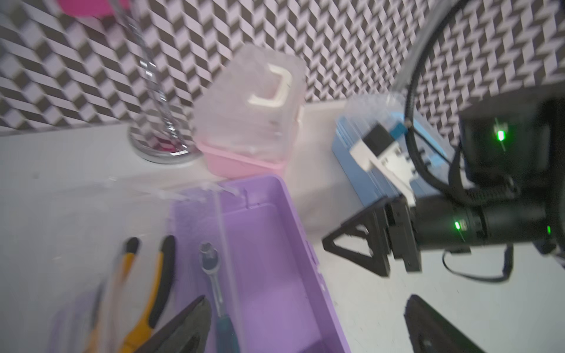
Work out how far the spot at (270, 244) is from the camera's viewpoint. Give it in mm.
Approximately 328 millimeters.
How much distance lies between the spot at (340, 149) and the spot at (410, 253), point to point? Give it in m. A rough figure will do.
Roughly 0.29 meters.
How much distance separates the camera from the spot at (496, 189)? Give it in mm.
The depth is 164 millimeters.
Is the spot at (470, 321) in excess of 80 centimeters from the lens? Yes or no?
No.
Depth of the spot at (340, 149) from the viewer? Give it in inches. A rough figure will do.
Looks like 17 inches.
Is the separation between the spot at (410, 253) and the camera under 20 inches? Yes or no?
Yes.
